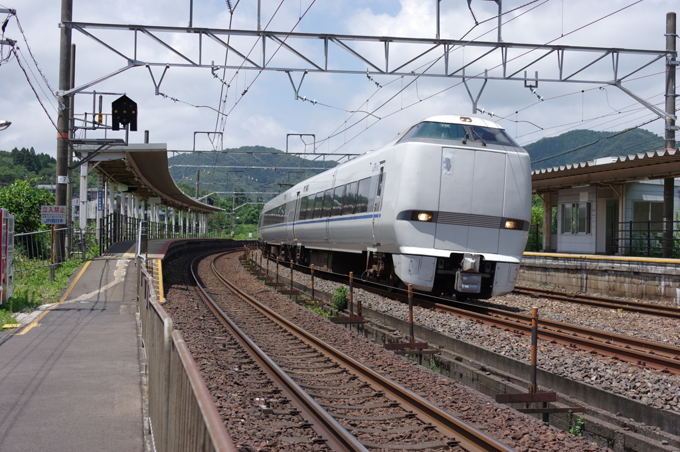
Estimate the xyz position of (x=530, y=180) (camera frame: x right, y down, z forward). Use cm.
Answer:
(395, -95, 1244)

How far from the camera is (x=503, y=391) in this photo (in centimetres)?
711

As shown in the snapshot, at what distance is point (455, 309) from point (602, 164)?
9.49m

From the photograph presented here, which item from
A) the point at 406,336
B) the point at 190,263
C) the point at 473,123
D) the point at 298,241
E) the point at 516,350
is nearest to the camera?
the point at 516,350

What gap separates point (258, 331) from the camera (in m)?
11.2

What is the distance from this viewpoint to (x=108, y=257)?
2088 cm

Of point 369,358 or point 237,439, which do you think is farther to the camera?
point 369,358

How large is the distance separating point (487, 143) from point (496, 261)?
2457mm

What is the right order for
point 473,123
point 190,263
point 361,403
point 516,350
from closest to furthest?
point 361,403, point 516,350, point 473,123, point 190,263

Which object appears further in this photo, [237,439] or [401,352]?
[401,352]

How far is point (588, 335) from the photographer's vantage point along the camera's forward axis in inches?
384

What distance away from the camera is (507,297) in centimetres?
1612

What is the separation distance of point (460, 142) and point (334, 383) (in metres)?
6.55

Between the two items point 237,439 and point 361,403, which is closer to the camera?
point 237,439

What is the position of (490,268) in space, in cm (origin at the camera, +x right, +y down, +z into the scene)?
(312, 88, 1241)

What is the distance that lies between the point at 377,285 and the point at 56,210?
901cm

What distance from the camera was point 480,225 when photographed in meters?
12.1

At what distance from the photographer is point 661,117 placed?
1756 centimetres

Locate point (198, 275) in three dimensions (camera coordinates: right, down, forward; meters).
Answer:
(-5.80, 2.01, 24.50)

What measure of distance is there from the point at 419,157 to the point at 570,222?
14.5m

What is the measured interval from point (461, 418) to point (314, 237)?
46.8ft

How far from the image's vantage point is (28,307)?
12.1m

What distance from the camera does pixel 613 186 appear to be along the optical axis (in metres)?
22.1
